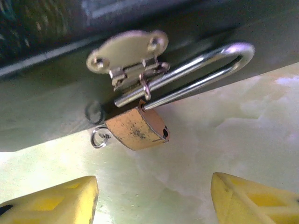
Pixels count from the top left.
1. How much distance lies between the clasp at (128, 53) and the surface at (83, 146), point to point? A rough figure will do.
around 4 inches
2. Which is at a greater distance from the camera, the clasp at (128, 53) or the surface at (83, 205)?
the surface at (83, 205)
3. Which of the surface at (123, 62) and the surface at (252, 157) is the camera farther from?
the surface at (252, 157)
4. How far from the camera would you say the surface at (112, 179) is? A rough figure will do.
around 5 inches
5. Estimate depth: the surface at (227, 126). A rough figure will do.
around 5 inches
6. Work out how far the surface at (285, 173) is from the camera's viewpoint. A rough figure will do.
around 4 inches
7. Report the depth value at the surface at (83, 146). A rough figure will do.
around 5 inches
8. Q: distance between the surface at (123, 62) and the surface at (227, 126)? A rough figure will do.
around 3 inches
